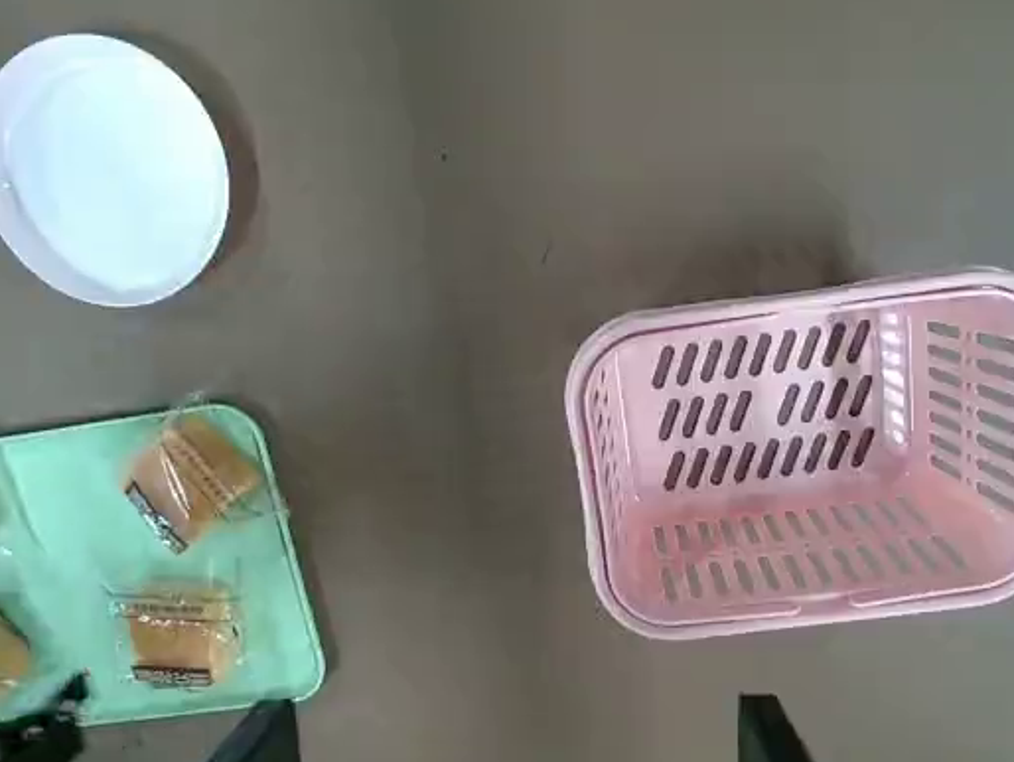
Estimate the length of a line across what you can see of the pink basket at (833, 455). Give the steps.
Real span ≈ 19.6 cm
Edges: (805, 293), (847, 618)
Apparent span = √((847 - 805)² + (618 - 293)²) = 328 px
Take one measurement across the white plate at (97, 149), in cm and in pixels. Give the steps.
Real span ≈ 18.6 cm
Edges: (101, 36), (101, 304)
Apparent span = 304 - 36 = 268 px
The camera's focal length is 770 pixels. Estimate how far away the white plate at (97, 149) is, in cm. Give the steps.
Distance from the camera = focal length × real span / apparent span = 770 × 18.6 / 268 = 53.4 cm
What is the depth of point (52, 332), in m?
0.59
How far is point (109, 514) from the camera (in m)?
0.63
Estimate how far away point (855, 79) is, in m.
0.52
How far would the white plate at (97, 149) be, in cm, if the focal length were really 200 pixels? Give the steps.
Distance from the camera = focal length × real span / apparent span = 200 × 18.6 / 268 = 13.9 cm
